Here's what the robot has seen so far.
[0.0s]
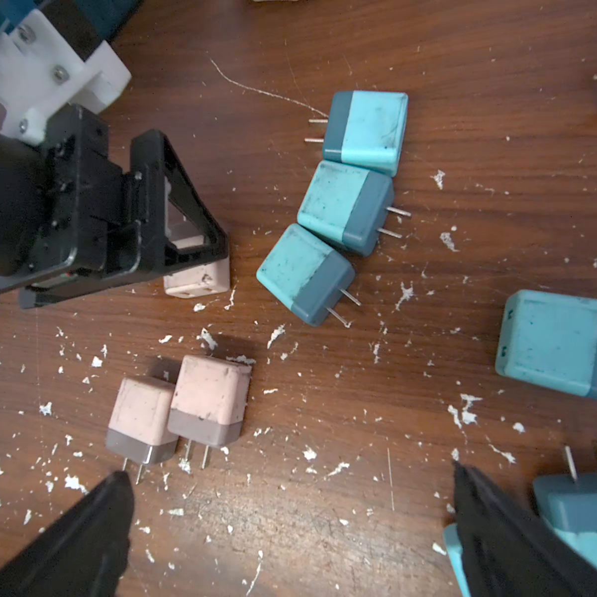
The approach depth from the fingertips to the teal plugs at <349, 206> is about 0.133 metres.
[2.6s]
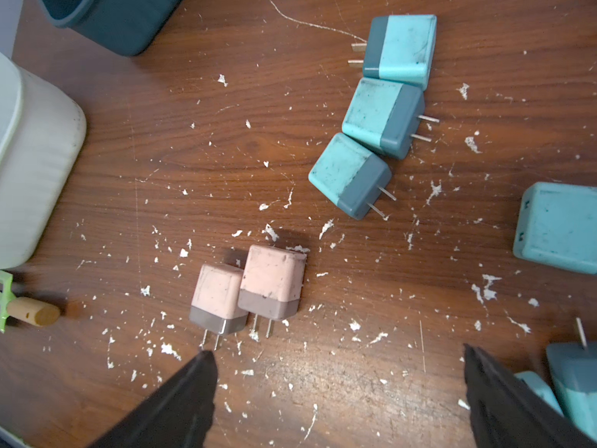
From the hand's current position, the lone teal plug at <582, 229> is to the right.
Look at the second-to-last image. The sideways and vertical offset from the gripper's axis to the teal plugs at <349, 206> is 0.039 metres to the right and 0.047 metres up.
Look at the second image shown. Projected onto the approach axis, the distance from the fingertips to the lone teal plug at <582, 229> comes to 0.055 metres.
